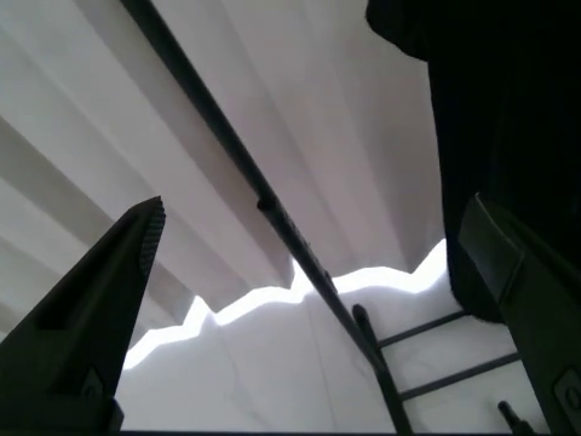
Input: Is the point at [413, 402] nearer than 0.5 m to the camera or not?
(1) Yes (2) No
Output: 2
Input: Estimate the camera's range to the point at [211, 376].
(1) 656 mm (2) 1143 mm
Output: 2
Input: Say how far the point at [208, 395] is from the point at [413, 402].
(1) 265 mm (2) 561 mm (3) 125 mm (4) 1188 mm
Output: 2
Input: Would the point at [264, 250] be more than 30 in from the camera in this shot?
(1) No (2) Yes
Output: 2
